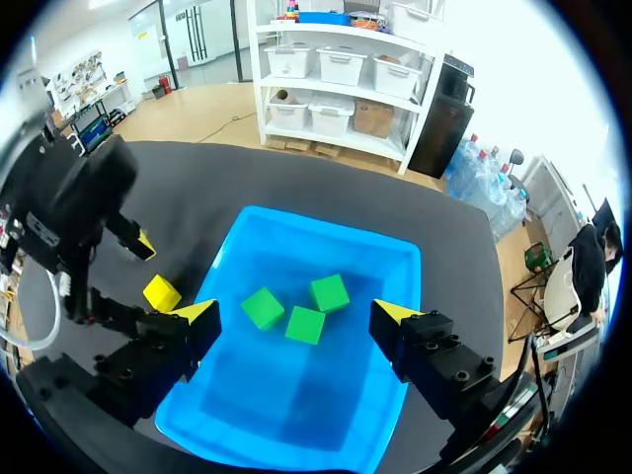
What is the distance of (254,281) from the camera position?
0.711 ft

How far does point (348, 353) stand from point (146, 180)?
447 mm

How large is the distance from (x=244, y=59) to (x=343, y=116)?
2.365 meters

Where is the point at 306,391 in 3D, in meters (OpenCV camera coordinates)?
(0.003, 0.154, 0.156)

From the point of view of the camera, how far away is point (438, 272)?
0.229 m

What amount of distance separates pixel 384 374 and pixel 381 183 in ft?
0.886

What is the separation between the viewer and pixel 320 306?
175mm

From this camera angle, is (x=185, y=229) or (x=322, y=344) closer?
(x=322, y=344)

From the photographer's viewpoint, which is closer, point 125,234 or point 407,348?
point 407,348

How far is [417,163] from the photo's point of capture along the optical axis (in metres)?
1.340

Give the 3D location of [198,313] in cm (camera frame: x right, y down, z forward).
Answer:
(-4.9, 3.8, 8.3)

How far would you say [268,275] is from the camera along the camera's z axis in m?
0.222

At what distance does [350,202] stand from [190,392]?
0.987 ft

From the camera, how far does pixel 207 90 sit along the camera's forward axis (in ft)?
8.057

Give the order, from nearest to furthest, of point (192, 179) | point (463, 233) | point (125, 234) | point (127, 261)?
point (125, 234) → point (127, 261) → point (463, 233) → point (192, 179)

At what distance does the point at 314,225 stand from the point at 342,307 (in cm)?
8.7

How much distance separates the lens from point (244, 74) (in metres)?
2.432

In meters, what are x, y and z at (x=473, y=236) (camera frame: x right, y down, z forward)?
(0.278, 0.009, 0.260)

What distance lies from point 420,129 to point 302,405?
4.726ft

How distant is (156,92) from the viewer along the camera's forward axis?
7.985 feet

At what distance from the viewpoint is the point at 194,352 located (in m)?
0.069

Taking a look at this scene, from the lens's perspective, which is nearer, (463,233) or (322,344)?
(322,344)

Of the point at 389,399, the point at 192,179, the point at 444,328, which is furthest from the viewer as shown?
the point at 192,179
